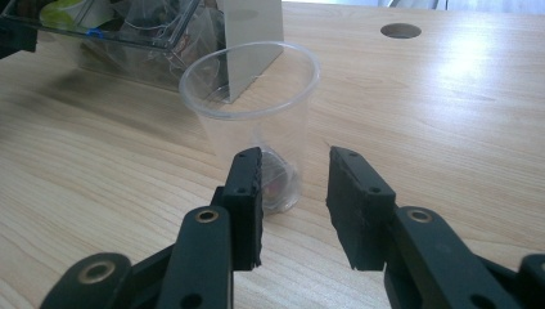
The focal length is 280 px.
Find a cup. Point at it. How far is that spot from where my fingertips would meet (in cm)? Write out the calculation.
Where the fingertips would meet: pixel (294, 170), depth ≈ 11.2 cm
Cup: pixel (248, 85), depth ≈ 17.9 cm
Ahead = object depth - fingertip depth = 17.9 - 11.2 = 6.7 cm
Right of the fingertips ≈ -2.4 cm
Down from the fingertips ≈ -5.0 cm
Straight-line distance = sqrt(ahead^2 + right^2 + down^2) = sqrt(6.7^2 + (-2.4)^2 + (-5.0)^2) = 8.7 cm
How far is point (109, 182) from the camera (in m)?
0.226
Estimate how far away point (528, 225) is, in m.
0.168
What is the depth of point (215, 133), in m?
0.133
